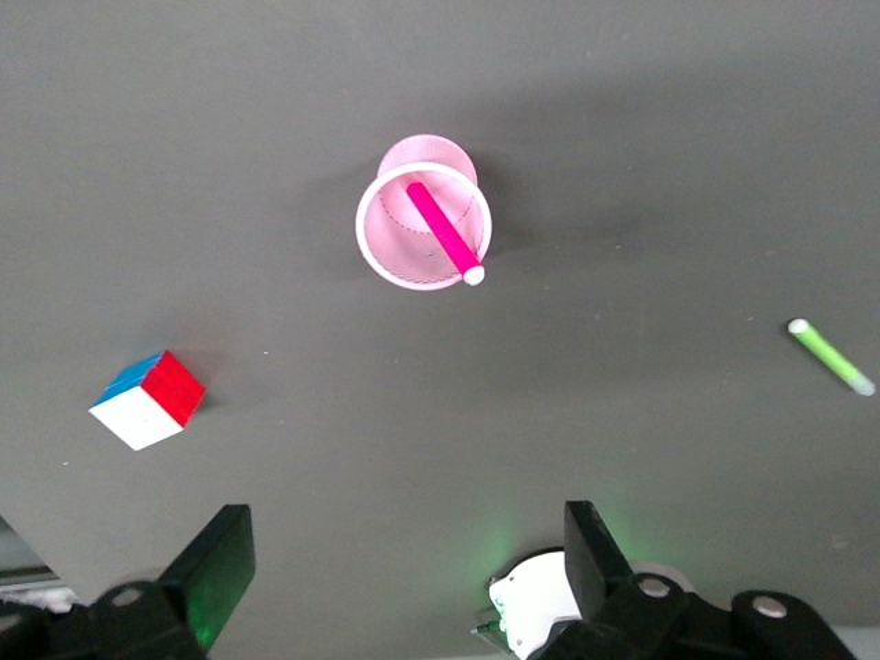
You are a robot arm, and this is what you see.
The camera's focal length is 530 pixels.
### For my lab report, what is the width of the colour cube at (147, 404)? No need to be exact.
~8 centimeters

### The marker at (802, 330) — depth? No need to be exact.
~50 centimeters

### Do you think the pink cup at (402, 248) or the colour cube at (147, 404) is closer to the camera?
the pink cup

